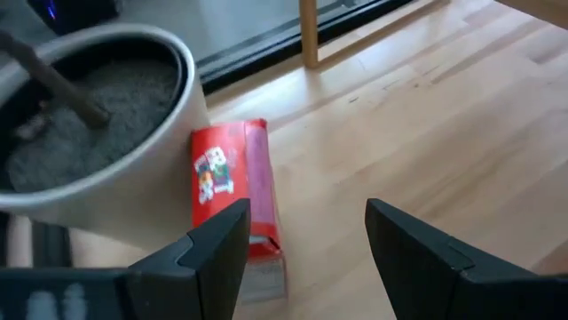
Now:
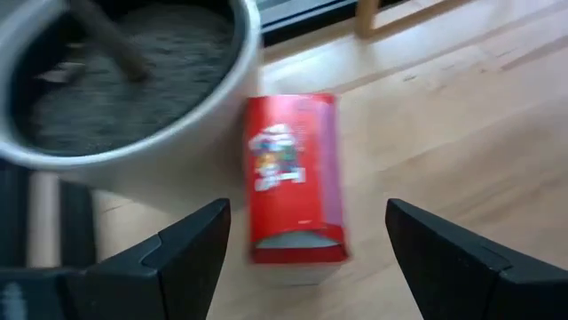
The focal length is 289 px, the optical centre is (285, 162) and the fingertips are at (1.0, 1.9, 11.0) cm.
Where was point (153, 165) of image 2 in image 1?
[116, 196]
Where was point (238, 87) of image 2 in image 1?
[180, 120]
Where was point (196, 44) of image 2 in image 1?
[147, 90]
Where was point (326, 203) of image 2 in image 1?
[256, 207]
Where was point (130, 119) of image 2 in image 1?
[93, 160]
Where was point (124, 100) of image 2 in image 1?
[87, 146]
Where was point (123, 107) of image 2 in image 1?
[86, 151]
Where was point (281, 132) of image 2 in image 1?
[216, 154]
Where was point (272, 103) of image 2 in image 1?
[210, 131]
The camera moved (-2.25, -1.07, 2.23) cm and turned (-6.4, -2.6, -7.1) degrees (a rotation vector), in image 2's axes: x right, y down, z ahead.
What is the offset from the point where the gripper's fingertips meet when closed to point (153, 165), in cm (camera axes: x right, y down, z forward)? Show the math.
Match in image 1: (116, 196)
Lens distortion: small, but there's too little parallax to triangulate reliably
Estimated depth ≈ 11.7 cm
Right of the camera = (x - centre x) * depth / focal length = (153 - 285) * 11.7 / 289 = -5.3 cm
Down from the camera = (y - centre y) * depth / focal length = (165 - 162) * 11.7 / 289 = 0.1 cm
Offset = (right, down, depth) - fingertips = (-5.3, 0.1, 11.7) - (1.0, 1.9, 11.0) = (-6.3, -1.8, 0.7) cm
Between the fingers? no
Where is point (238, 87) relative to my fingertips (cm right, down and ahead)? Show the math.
Match in image 1: (180, 120)
Lens distortion: small
Without the rotation = (180, 120) rotated by (6.4, 2.6, 7.1) degrees = (200, 75)
Shift in x = 200 - 238 = -38 px
Pixels from centre = 200 - 285 = -85 px
Depth = (focal length * move right - pixels from centre * move ahead) / shift = (289 * (-2.25) - (-85) * 2.23) / (-38) = (-650.25 - (-189.55)) / (-38) = -460.7 / (-38) = 12.1 cm
Right of the camera = (x - centre x) * depth / focal length = (238 - 285) * 12.1 / 289 = -2.0 cm
Down from the camera = (y - centre y) * depth / focal length = (87 - 162) * 12.1 / 289 = -3.1 cm
Offset = (right, down, depth) - fingertips = (-2.0, -3.1, 12.1) - (1.0, 1.9, 11.0) = (-3.0, -5.0, 1.1) cm
Between the fingers? no
